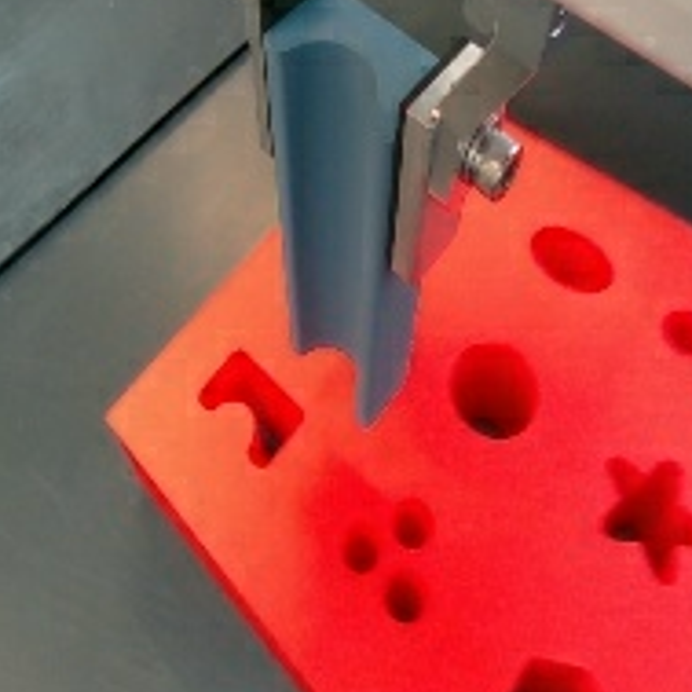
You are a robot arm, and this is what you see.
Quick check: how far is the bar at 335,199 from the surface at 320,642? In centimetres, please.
The vector from the bar at 335,199 to the surface at 320,642 has a length of 11.5cm.
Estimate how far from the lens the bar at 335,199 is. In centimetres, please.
Relative to the camera, the bar at 335,199 sits at a depth of 14.8cm.
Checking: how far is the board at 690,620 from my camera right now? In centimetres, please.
The distance from the camera to the board at 690,620 comes out to 19.7cm.
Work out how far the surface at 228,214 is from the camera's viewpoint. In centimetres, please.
In camera coordinates, the surface at 228,214 has a depth of 35.4cm.
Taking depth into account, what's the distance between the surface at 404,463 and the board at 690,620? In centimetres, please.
Between the surface at 404,463 and the board at 690,620, the distance is 10.2cm.
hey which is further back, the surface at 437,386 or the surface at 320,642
Between the surface at 437,386 and the surface at 320,642, the object deeper in the scene is the surface at 437,386.
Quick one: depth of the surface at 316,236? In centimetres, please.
Judging by eye, the surface at 316,236 is 16.0cm from the camera.
